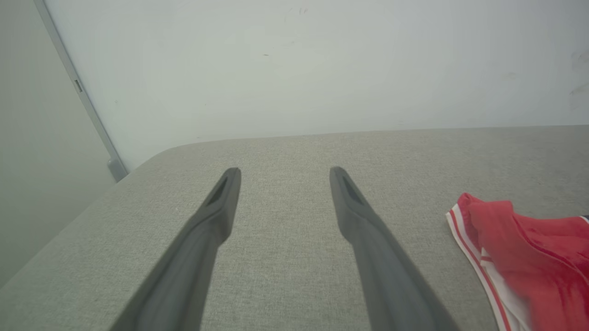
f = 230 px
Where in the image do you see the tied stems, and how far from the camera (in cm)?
I can't spot any tied stems.
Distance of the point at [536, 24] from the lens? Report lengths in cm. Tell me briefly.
The camera is separated from the point at [536, 24] by 51.5 cm.
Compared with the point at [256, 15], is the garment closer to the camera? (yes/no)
Yes.
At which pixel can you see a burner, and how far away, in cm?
I can't tell, because I don't see any burner.
